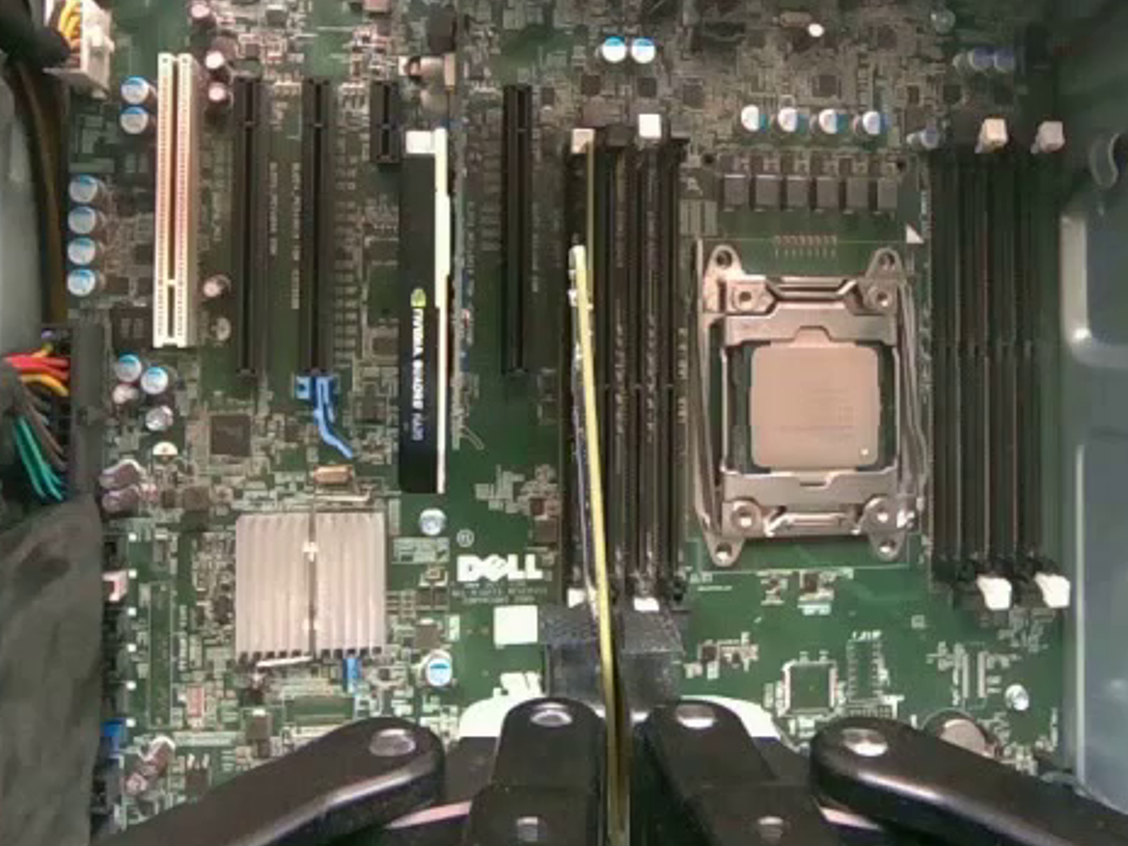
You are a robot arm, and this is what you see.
Would the finned heatsink seen at (309, 579) go between two walls 2.5 centimetres apart? (Y/N)

N.

Which is farther from the spot the photo was taken from, the finned heatsink seen at (309, 579) or the black expansion card seen at (421, 319)?

The finned heatsink.

